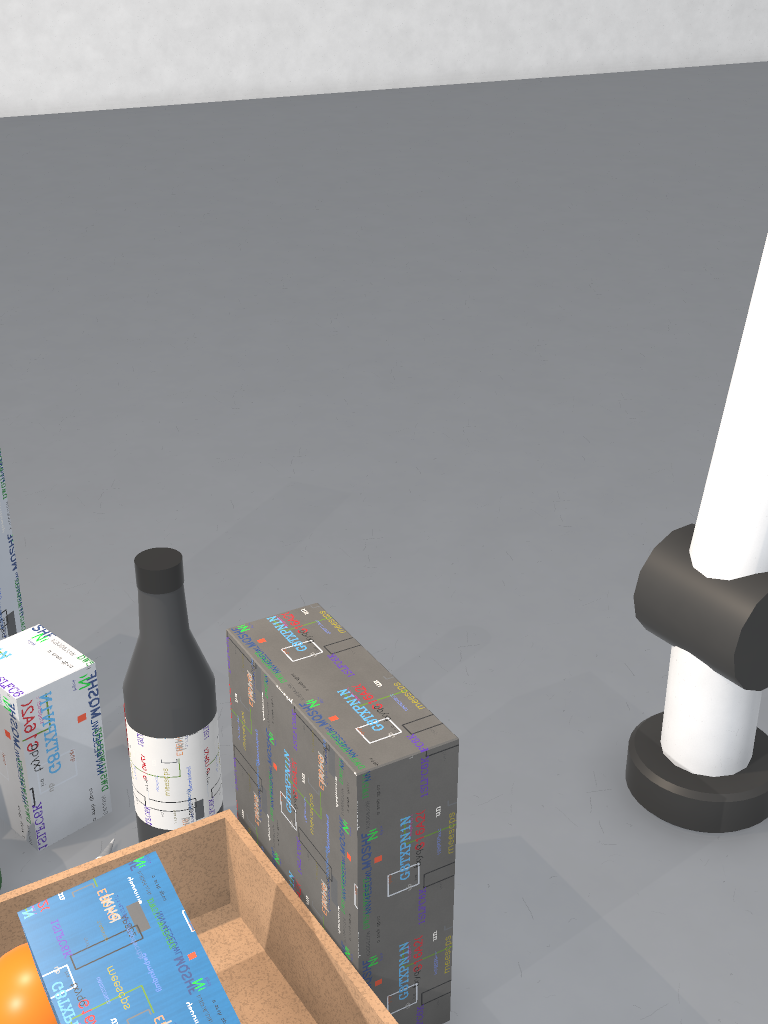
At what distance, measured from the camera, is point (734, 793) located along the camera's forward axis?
94.5cm

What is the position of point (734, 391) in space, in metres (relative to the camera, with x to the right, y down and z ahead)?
(0.228, -0.078, 0.874)

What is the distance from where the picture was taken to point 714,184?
8.859ft

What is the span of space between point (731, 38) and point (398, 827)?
382.4 cm

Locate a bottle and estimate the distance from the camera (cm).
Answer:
[170,706], 85.8 cm

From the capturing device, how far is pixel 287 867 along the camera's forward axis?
0.812 m

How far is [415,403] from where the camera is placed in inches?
65.89

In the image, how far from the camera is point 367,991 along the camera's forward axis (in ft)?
2.401

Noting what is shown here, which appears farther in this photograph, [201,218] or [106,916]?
[201,218]

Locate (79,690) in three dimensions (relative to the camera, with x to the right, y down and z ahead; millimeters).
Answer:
(-208, 122, 919)

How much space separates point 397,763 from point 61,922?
0.188 metres

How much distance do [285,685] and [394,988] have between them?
18.6cm

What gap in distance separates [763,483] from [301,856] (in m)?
0.375

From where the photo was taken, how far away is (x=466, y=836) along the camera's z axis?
3.138 feet

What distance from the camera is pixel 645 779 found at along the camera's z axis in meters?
0.969

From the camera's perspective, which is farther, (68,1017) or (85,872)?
(85,872)

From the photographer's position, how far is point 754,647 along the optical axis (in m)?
0.890

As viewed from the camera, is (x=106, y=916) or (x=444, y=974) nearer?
(x=106, y=916)
